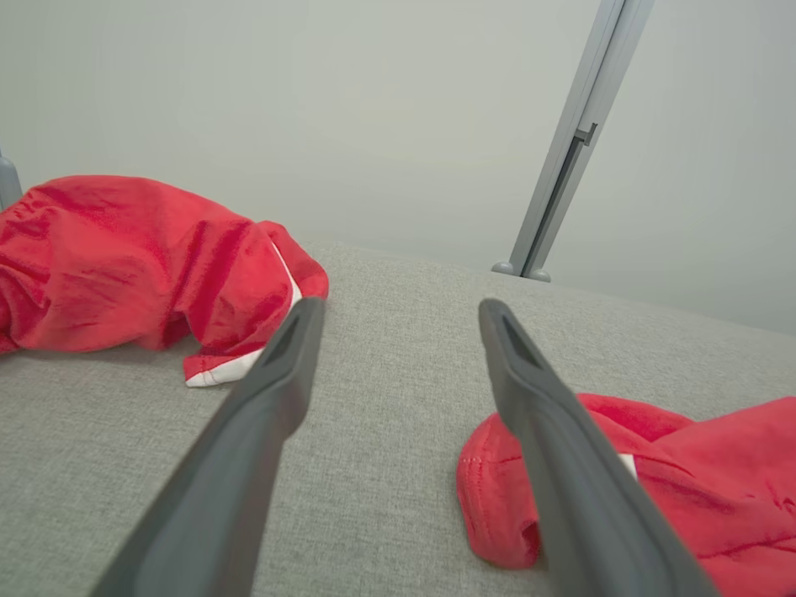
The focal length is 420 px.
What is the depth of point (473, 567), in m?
0.18
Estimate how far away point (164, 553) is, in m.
0.05
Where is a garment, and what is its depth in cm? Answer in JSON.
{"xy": [113, 263], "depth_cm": 22.4}
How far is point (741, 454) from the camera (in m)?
0.21
